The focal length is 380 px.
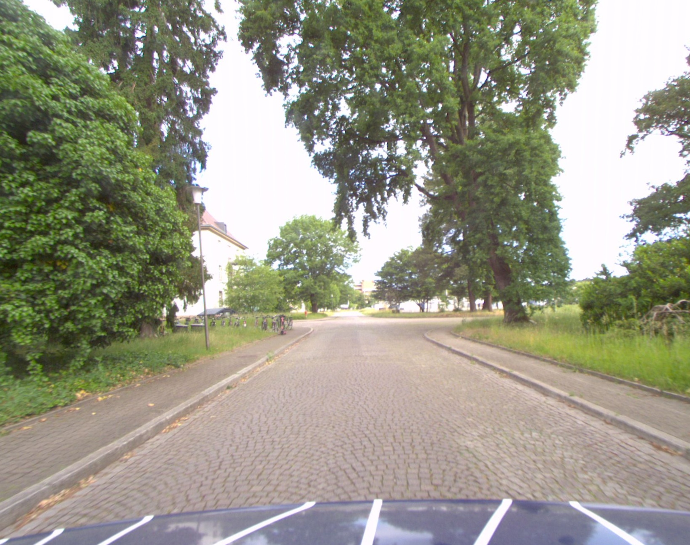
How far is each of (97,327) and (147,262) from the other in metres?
1.79

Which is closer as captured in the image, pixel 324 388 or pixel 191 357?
pixel 324 388

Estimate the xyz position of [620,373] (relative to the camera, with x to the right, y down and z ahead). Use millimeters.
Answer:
(5253, 1914, 6667)

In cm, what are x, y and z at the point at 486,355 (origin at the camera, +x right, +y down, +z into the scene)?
(438, 255, 1116)

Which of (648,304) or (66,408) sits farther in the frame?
(648,304)

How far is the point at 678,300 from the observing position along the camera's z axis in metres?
11.0

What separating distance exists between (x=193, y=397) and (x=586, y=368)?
8011mm

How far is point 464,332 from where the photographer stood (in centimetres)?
1775

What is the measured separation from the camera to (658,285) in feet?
37.9

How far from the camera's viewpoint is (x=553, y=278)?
18.3 m

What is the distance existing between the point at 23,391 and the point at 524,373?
9.44 m

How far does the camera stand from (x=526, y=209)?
54.7 feet

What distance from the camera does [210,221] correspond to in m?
54.2

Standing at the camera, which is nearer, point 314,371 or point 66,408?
point 66,408

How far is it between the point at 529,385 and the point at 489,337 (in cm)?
808

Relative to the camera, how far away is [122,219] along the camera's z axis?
7.69 metres

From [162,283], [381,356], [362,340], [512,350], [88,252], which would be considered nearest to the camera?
[88,252]

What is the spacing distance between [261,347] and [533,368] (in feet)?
38.3

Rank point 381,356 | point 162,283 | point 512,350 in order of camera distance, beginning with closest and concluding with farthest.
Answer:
point 162,283 → point 512,350 → point 381,356

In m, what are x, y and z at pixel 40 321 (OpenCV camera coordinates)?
(-4.83, 0.82, 6.57)

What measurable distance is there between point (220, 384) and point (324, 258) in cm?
5477

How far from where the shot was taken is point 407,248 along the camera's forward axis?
63.7 metres

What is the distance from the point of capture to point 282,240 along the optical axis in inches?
2521
